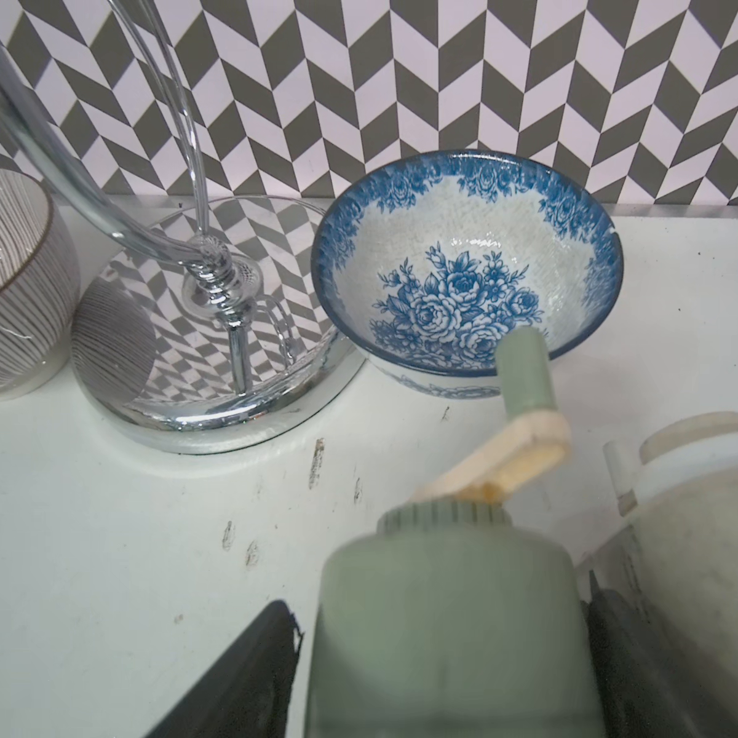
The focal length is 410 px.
Question: How far does the TCP still need to travel forward to reach the level of the blue floral bowl seen at <466, 269>?
Answer: About 15.1 cm.

Question: sideways offset the blue floral bowl seen at <466, 269> vs gripper
Answer: Just about 3.1 cm right.

Question: In the gripper's frame of reference, is the blue floral bowl seen at <466, 269> up or down from the jaws' axis, and how much?
Answer: The blue floral bowl seen at <466, 269> is 3.9 cm up.

